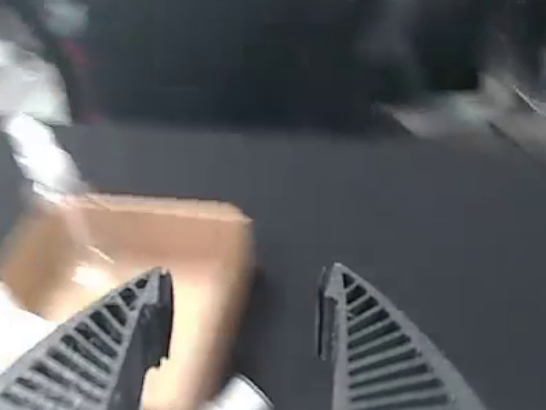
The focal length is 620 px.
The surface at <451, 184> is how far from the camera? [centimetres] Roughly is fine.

46cm.

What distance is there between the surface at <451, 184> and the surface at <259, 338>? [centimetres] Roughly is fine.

18cm.

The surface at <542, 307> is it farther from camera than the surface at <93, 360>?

Yep.

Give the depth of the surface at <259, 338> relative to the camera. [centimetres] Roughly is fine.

39cm.

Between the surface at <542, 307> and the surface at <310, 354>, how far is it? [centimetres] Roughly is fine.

14cm.

